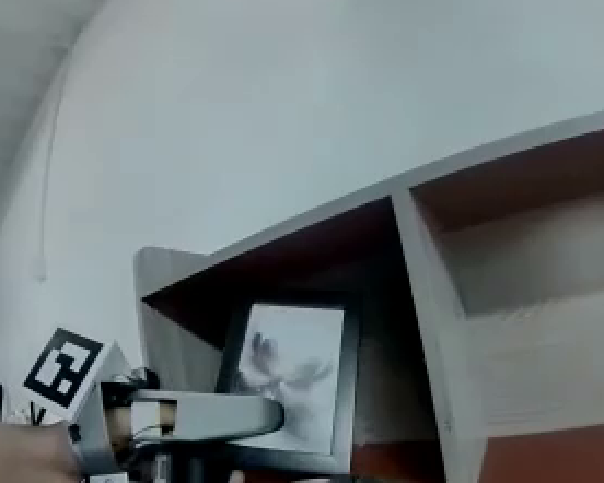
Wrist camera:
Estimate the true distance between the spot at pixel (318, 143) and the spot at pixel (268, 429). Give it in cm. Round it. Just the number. 33
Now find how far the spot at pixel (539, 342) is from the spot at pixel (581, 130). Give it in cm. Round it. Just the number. 18
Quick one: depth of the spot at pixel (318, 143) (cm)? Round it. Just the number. 41
